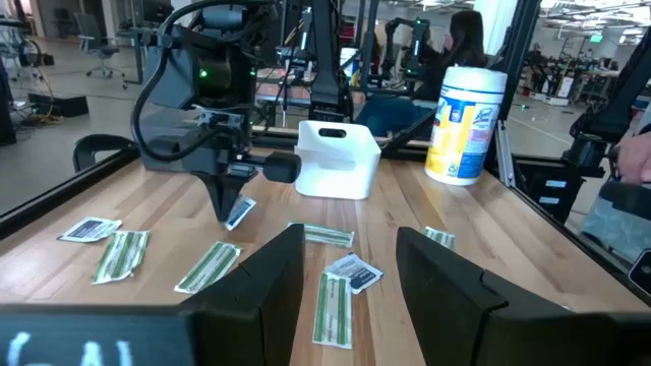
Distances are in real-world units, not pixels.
Q1. Length of the straight line joining pixel column 607, row 26 and pixel column 64, row 68? Round it.
A1. approx 683cm

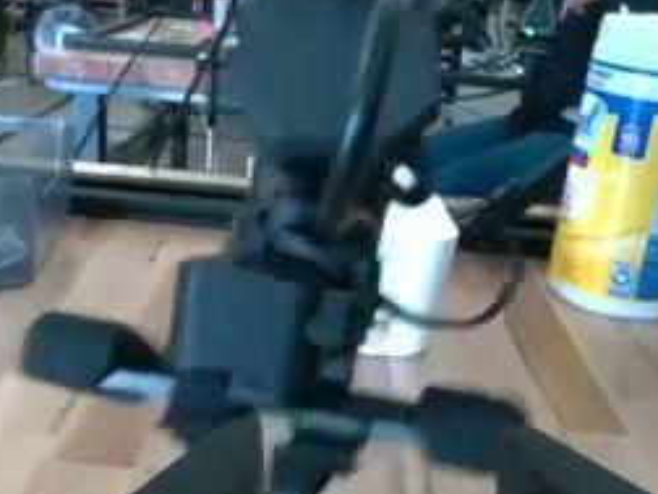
Q2. Length of the straight line joining pixel column 604, row 492 and pixel column 210, row 283? Round it.
A2. approx 19cm

